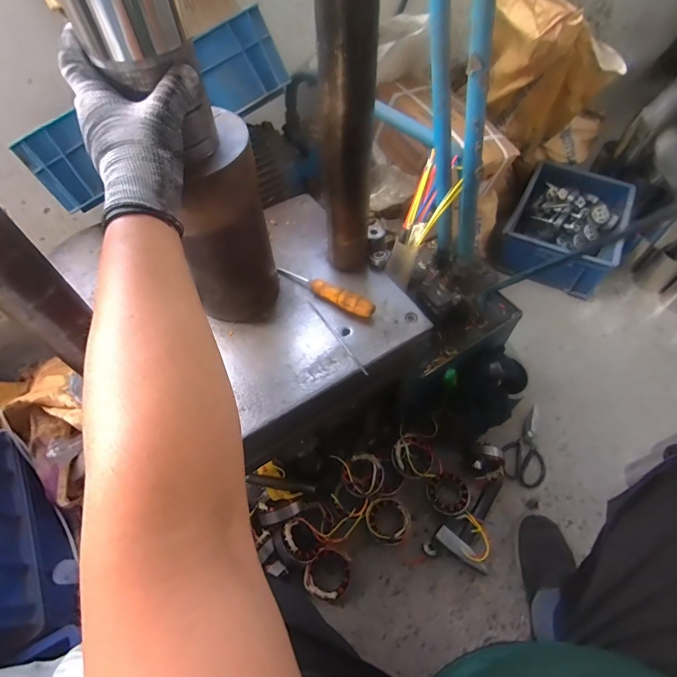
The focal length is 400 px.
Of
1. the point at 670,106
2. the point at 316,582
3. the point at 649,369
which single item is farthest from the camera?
the point at 649,369

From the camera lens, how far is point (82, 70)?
0.321 metres

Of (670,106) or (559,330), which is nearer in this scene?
(670,106)

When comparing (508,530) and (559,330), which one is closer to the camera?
(508,530)

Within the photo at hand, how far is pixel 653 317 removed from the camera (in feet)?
3.547

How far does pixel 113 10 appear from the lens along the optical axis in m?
0.307

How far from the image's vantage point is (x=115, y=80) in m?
0.335

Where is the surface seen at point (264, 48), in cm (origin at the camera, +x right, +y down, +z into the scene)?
(-12.0, -47.1, 64.4)

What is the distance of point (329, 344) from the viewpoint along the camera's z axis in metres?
0.581

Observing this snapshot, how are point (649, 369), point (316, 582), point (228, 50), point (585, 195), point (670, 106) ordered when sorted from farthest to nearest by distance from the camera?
point (585, 195) → point (649, 369) → point (316, 582) → point (228, 50) → point (670, 106)

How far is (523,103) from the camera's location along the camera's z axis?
1041 millimetres

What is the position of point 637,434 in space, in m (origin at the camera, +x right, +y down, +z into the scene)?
(0.727, 0.233, 0.963)

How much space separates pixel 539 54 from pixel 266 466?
3.490ft

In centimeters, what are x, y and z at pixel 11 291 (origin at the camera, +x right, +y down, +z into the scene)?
(-31.0, -4.5, 37.5)

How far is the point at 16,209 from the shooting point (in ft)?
2.739

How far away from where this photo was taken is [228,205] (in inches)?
16.87

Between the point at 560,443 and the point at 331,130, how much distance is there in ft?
2.806

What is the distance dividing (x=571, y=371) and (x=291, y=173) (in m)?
0.867

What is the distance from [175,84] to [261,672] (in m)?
0.396

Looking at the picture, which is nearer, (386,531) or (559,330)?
(386,531)

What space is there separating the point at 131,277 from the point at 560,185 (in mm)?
1330

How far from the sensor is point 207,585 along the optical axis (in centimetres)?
18.4

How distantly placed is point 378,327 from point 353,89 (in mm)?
310
